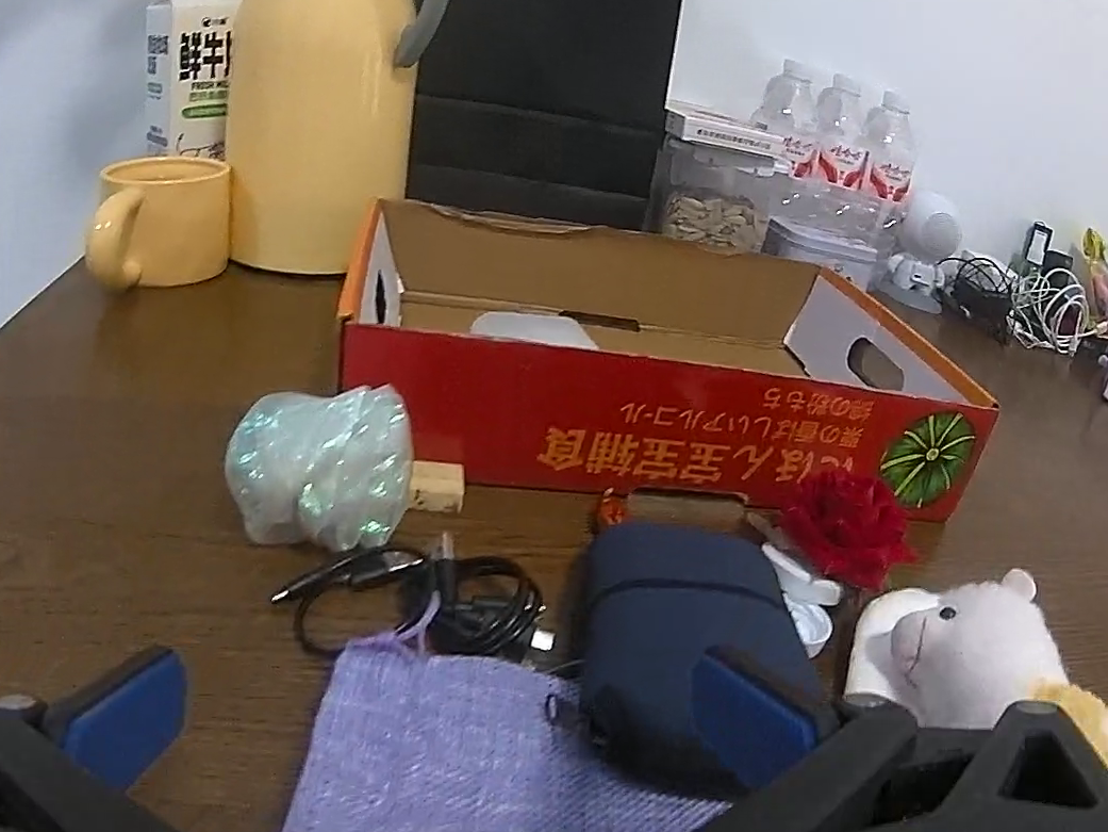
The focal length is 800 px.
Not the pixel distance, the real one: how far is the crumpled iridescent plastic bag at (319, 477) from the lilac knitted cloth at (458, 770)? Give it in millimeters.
115 mm
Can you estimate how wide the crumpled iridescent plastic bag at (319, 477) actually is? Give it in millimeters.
67 mm
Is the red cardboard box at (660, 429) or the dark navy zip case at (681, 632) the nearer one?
the dark navy zip case
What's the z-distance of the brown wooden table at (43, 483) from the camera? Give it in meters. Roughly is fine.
0.31 m
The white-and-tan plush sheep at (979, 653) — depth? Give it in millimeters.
208 mm
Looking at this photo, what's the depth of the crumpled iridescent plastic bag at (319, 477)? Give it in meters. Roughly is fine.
0.27 m
